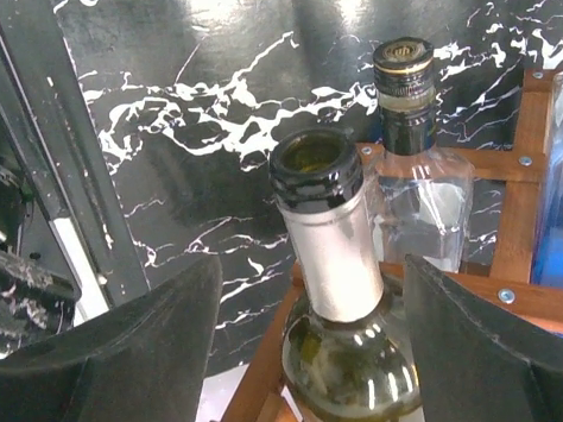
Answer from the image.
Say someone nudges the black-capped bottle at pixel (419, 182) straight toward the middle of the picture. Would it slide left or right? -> left
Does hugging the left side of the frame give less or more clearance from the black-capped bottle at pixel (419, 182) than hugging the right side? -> more
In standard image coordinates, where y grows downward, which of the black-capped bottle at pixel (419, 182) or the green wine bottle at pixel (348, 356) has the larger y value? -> the green wine bottle
